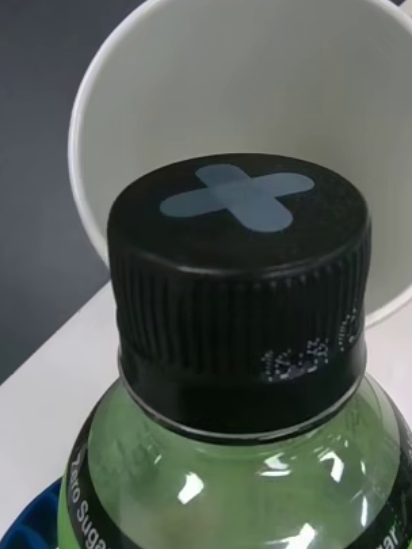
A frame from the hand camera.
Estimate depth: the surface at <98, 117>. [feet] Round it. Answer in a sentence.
Relative to the camera, the surface at <98, 117> sits at a depth of 1 ft.
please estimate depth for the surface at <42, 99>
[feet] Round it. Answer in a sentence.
The z-distance from the camera to the surface at <42, 99> is 5 ft.
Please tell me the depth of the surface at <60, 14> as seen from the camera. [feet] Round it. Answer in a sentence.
The estimated depth of the surface at <60, 14> from the camera is 5 ft.
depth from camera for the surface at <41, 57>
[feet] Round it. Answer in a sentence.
In this image, the depth of the surface at <41, 57> is roughly 5 ft.
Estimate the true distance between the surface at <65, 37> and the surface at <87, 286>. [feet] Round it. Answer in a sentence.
The surface at <65, 37> and the surface at <87, 286> sit about 2 ft from each other.
